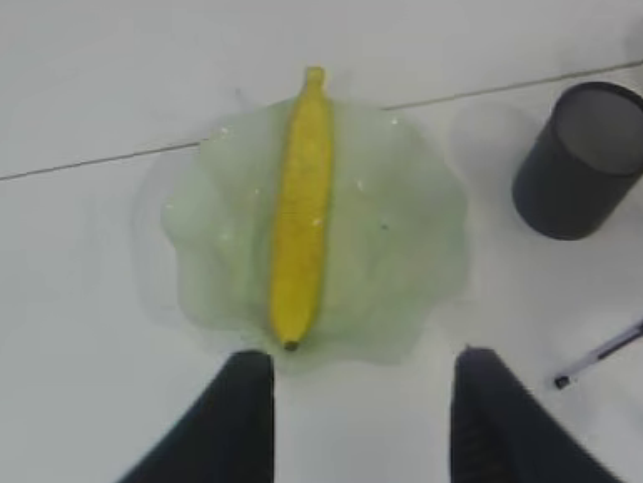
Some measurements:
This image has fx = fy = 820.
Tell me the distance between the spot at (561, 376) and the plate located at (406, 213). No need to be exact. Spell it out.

sixteen centimetres

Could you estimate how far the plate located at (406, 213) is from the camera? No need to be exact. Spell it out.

sixty-two centimetres

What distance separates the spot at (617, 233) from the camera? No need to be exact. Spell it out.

sixty-five centimetres

